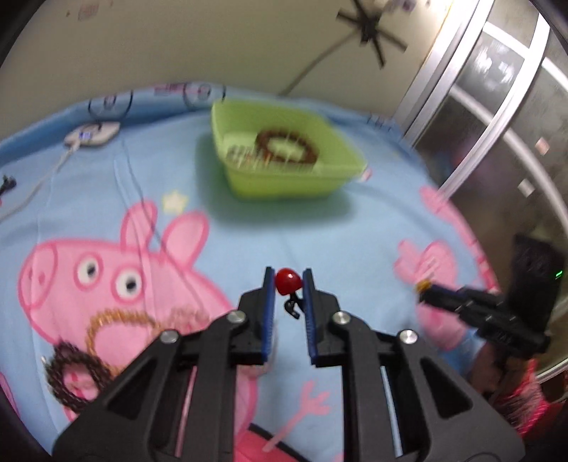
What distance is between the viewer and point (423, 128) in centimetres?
51.9

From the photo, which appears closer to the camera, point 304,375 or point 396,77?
point 304,375

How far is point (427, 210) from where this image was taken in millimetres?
340

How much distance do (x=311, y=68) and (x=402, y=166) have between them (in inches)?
11.21

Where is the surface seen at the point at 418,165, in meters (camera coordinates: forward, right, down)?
(0.480, 0.342, -0.158)

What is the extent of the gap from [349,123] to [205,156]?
0.338 m

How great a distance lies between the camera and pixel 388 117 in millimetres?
549

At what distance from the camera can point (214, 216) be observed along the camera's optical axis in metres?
0.199

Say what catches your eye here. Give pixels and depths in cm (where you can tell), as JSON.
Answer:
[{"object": "blue pig-print sheet", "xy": [320, 235], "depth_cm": 22.7}, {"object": "red bead charm", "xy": [288, 280], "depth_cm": 12.3}, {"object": "orange bead bracelet", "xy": [114, 320]}, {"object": "dark bead bracelet", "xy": [71, 373]}, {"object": "green tray", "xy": [341, 178], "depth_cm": 22.7}, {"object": "brown bead bracelet", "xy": [287, 149]}]

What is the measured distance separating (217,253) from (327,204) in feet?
0.472

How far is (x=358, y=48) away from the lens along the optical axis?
0.330 metres

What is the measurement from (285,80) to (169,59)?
21.5 cm

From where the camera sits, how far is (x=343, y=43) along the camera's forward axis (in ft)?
1.018

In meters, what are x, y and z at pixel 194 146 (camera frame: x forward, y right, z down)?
(0.253, -0.119, -0.103)

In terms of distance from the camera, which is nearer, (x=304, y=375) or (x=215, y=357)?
(x=215, y=357)

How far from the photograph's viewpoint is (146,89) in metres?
0.235

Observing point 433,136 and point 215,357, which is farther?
point 433,136

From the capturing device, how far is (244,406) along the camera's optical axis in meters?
0.110
